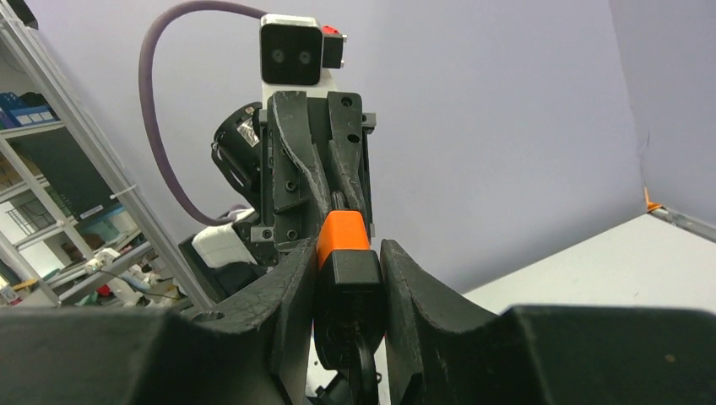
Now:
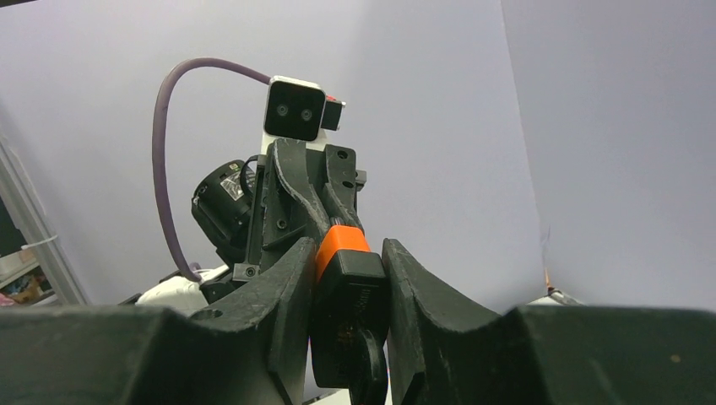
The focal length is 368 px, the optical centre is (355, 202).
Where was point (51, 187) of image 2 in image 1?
[123, 141]
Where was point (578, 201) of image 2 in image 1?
[689, 92]
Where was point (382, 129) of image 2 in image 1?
[433, 39]
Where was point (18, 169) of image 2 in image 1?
[94, 126]
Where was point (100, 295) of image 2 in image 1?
[181, 236]
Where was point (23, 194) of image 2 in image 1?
[101, 149]
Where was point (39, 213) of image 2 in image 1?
[117, 165]
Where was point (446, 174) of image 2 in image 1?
[512, 82]
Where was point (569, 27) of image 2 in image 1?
out of view
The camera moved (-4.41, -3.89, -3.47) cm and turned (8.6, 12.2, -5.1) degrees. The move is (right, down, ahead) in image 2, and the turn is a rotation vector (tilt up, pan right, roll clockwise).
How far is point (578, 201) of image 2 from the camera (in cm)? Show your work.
In image 1: (689, 92)
Lens distortion: small
Corrected for the turn = (689, 92) rotated by (-8.6, -12.2, 5.1) degrees = (566, 183)
Disparity in y = 183 - 201 = -18 px
Pixels from centre = 183 - 202 = -19 px
Depth = (focal length * move down - pixels from centre * move ahead) / disparity = (368 * (-3.89) - (-19) * (-3.47)) / (-18) = (-1431.52 - 65.93) / (-18) = -1497.45 / (-18) = 83.2 cm
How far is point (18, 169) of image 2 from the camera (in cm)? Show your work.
In image 1: (94, 126)
Lens distortion: small
Corrected for the turn = (94, 126) rotated by (-8.6, -12.2, 5.1) degrees = (-29, 142)
Disparity in x = -29 - 18 = -47 px
Pixels from centre = -29 - 355 = -384 px
Depth = (focal length * move right - pixels from centre * move ahead) / disparity = (368 * (-4.41) - (-384) * (-3.47)) / (-47) = (-1622.88 - 1332.48) / (-47) = -2955.36 / (-47) = 62.9 cm
